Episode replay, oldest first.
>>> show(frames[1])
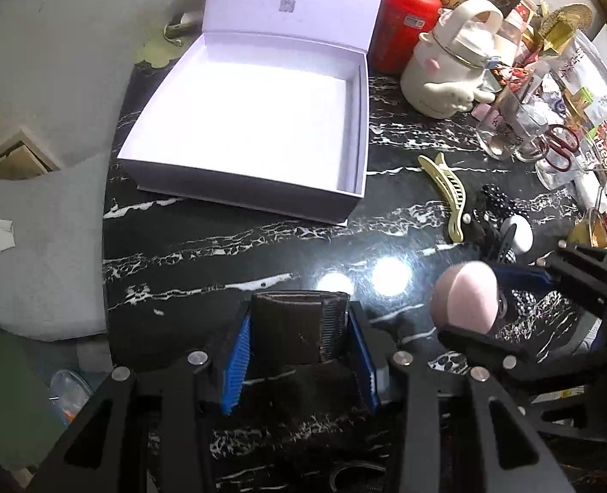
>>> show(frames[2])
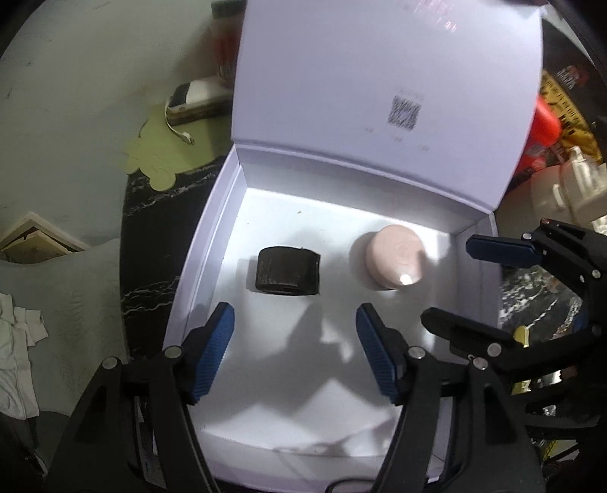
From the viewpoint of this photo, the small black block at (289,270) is 13 centimeters away.
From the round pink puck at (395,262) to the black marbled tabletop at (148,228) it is 20 centimeters.
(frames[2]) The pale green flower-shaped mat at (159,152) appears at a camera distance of 19 centimeters.
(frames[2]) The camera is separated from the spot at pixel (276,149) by 15 centimeters.
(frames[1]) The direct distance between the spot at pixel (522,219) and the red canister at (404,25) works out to 30 centimeters.
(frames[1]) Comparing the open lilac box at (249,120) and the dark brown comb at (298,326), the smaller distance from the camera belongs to the dark brown comb.
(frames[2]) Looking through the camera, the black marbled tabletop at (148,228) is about 17 centimeters away.
